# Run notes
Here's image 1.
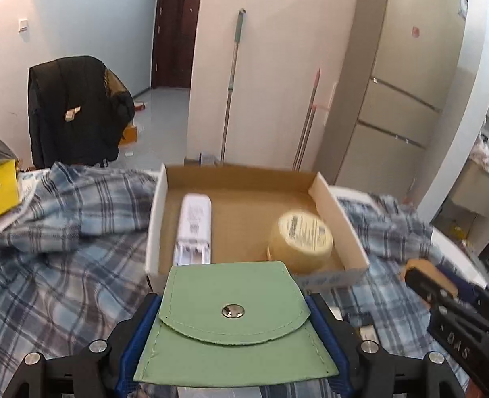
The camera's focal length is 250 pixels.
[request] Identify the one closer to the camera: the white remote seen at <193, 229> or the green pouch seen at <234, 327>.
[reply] That's the green pouch.
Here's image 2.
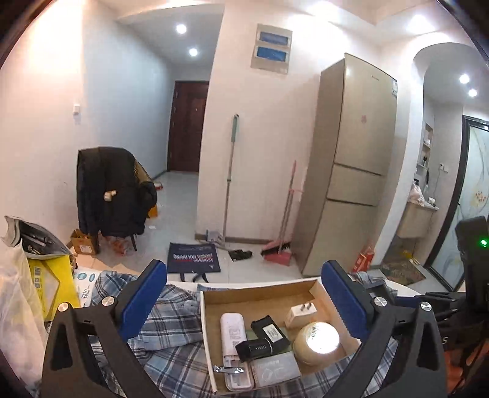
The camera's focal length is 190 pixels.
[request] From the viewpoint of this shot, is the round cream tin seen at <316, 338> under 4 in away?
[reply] No
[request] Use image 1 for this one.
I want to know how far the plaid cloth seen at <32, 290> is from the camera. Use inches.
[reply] About 7.3 in.
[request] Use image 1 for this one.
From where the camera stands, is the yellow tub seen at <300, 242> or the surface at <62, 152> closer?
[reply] The nearer one is the yellow tub seen at <300, 242>.
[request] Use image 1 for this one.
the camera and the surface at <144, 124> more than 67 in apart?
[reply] Yes
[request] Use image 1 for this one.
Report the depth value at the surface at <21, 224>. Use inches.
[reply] Maybe 7.7 in.
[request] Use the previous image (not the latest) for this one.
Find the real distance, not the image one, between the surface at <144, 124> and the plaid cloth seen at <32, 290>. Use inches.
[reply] I'd say 101.8 in.
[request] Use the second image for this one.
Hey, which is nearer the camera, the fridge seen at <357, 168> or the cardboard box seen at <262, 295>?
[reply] The cardboard box is closer to the camera.
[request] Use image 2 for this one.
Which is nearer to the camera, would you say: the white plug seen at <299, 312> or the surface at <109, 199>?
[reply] That would be the white plug seen at <299, 312>.
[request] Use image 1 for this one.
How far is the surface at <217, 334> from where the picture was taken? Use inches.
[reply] Maybe 3.1 in.
